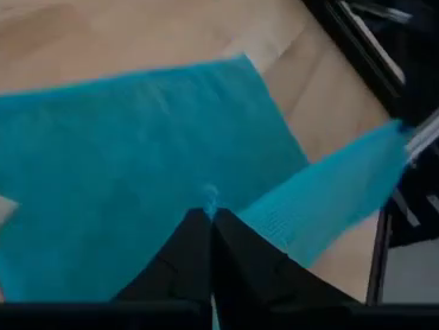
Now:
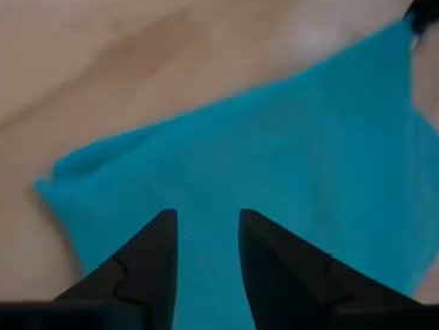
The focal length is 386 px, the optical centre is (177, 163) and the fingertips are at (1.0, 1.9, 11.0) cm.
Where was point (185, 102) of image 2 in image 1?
[65, 75]
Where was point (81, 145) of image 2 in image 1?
out of view
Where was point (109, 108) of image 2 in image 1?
out of view
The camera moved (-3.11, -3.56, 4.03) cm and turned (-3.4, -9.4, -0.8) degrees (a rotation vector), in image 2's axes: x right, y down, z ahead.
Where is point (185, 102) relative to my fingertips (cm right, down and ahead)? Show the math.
Same point in image 1: (65, 75)
Lens distortion: small
Without the rotation = (65, 75) rotated by (3.4, 9.4, 0.8) degrees = (131, 53)
Parallax in x = 131 − 185 = -54 px
Pixels from centre = 131 − 177 = -46 px
Depth = (focal length × move right − pixels from centre × move ahead) ÷ parallax = (386 × (-3.11) − (-46) × 4.03) ÷ (-54) = (-1200.46 − (-185.38)) ÷ (-54) = -1015.08 ÷ (-54) = 18.8 cm
Right of the camera = (x − centre x) × depth ÷ focal length = (185 − 177) × 18.8 ÷ 386 = 0.4 cm
Down from the camera = (y − centre y) × depth ÷ focal length = (102 − 163) × 18.8 ÷ 386 = -3.0 cm
From the fingertips = (right, down, depth) − fingertips = (0.4, -3.0, 18.8) − (1.0, 1.9, 11.0) = (-0.6, -4.9, 7.8) cm
Between the fingers? no
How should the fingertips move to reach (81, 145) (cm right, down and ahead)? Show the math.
Same point in image 1: out of view, so can't triangulate
Depth ≈ 15.2 cm
Right of the camera = (x − centre x) × depth ÷ focal length = (81 − 177) × 15.2 ÷ 386 = -3.8 cm
Down from the camera = (y − centre y) × depth ÷ focal length = (145 − 163) × 15.2 ÷ 386 = -0.7 cm
From the fingertips = (right, down, depth) − fingertips = (-3.8, -0.7, 15.2) − (1.0, 1.9, 11.0) = (-4.8, -2.6, 4.2) cm
Between the fingers? no
